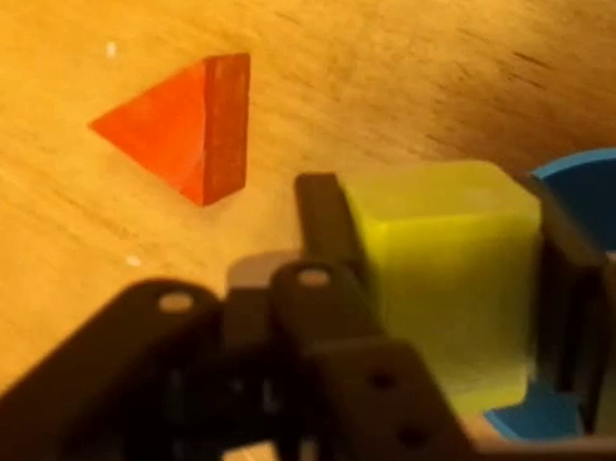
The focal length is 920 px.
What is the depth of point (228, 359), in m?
0.117
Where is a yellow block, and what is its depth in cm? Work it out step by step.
Pixel: (453, 278)
Endpoints: (432, 163), (499, 407)
Span in the image = sqrt((499 - 432)^2 + (407 - 163)^2) = 253 px
Actual span ≈ 4.3 cm
Distance = focal length * actual span / span in the image = 920 * 4.3 / 253 = 15.6 cm
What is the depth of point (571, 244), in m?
0.140
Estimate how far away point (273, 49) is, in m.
0.310
